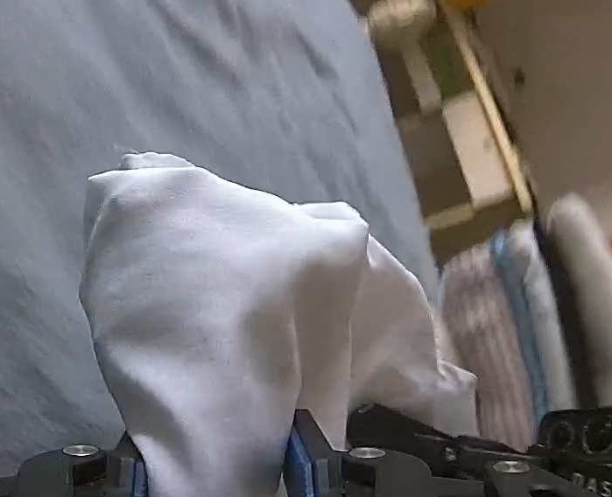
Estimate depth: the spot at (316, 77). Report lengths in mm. 618 mm.
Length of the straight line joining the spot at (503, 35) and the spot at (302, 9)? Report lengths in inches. 58.6 in.
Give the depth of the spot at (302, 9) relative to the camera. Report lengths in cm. 68.0 cm.
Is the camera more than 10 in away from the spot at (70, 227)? No.
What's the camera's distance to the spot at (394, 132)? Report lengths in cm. 96.5 cm.
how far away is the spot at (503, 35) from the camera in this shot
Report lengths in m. 1.956 m.
